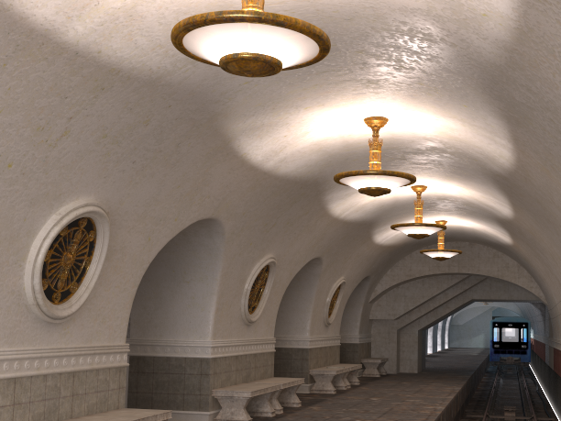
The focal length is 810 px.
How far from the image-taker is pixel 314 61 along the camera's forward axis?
5458mm

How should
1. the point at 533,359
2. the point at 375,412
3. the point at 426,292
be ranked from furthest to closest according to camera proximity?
the point at 533,359 > the point at 426,292 > the point at 375,412

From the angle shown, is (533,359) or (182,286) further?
(533,359)

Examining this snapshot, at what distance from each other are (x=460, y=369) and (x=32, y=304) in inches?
918

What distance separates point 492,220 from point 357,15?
36.2ft

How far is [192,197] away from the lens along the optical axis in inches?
387

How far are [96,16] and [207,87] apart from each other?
76.8 inches

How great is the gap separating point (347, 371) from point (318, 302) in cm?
219

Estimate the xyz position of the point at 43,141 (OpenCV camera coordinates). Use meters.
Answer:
(-1.92, -0.56, 6.85)

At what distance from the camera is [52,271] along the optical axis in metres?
7.82

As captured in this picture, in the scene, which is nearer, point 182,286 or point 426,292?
point 182,286

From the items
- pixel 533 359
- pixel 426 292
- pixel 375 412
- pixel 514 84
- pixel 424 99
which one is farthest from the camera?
pixel 533 359

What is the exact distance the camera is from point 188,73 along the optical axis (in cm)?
742

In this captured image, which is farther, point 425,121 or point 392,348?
point 392,348

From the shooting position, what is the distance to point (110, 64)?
262 inches

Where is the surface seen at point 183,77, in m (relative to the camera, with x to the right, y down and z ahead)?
(-0.86, -1.19, 7.44)

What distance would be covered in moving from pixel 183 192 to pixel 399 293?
1619 centimetres

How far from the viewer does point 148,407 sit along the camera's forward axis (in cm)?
1218

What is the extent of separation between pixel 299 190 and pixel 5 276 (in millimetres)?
5864

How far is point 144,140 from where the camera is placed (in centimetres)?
805

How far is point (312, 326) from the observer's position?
1797cm

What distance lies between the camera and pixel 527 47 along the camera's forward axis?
18.5 ft

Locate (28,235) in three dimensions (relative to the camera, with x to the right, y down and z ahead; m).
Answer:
(-2.20, 0.22, 7.34)
